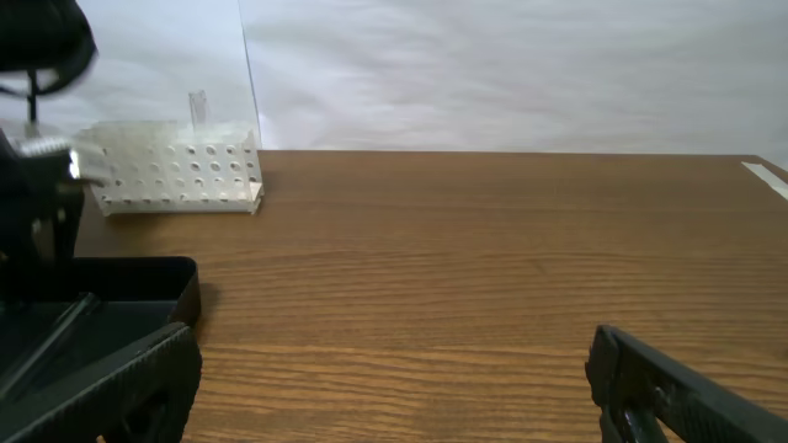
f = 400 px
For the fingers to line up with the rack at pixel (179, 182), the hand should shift 248 mm to the left.
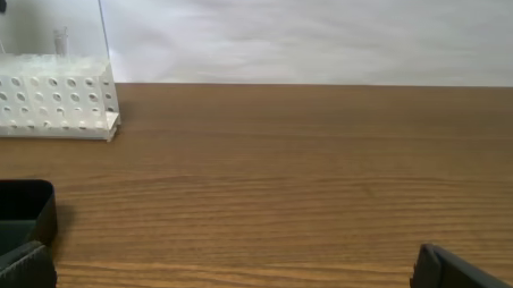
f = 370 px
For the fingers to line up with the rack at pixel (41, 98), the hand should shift 236 mm to the left.
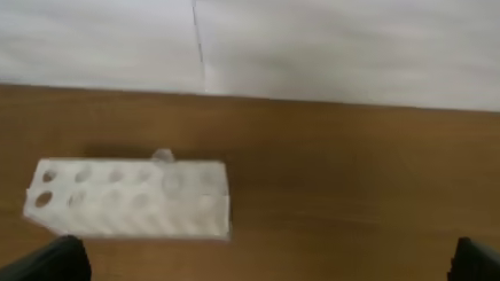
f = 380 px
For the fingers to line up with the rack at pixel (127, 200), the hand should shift 137 mm to the left.
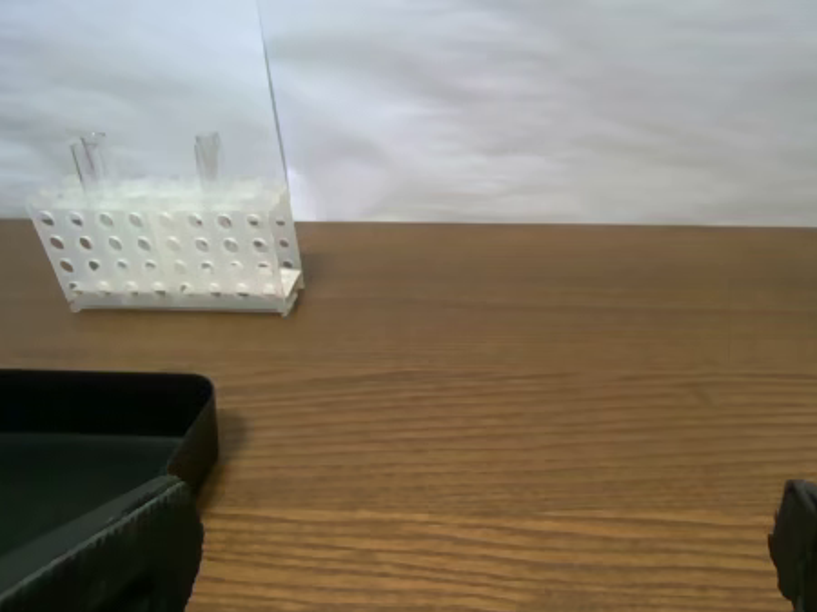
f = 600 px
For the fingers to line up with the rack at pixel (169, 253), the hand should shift 244 mm to the left.
